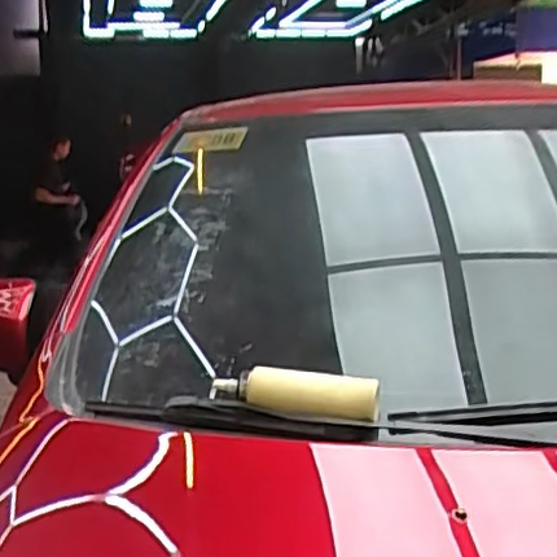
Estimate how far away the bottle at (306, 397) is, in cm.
89.9
